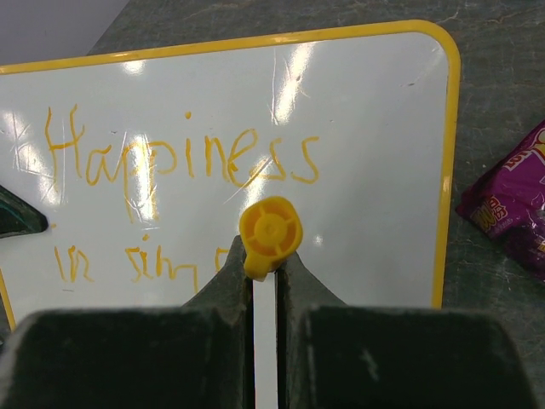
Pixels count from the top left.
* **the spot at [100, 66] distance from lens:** 21.9 centimeters
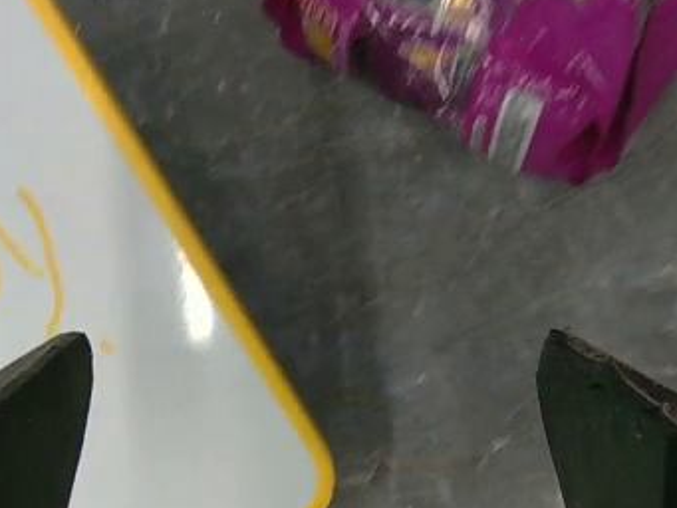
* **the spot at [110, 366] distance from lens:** 24.4 centimeters
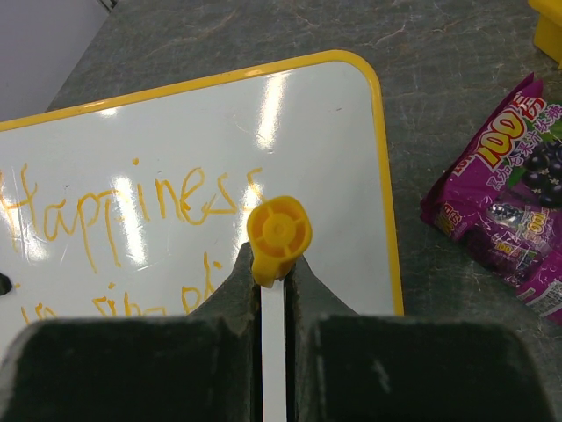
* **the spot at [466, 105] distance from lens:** 34.1 centimeters
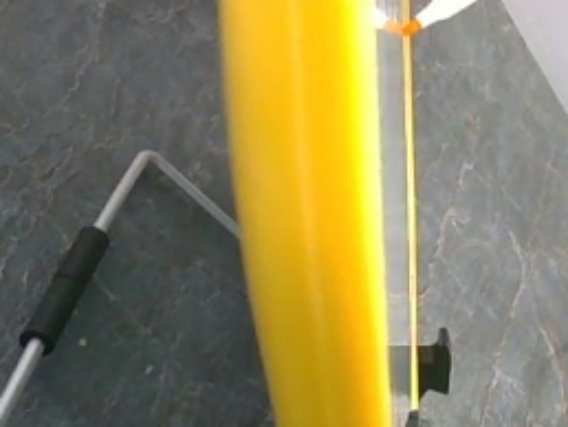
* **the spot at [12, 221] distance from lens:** 29.5 centimeters
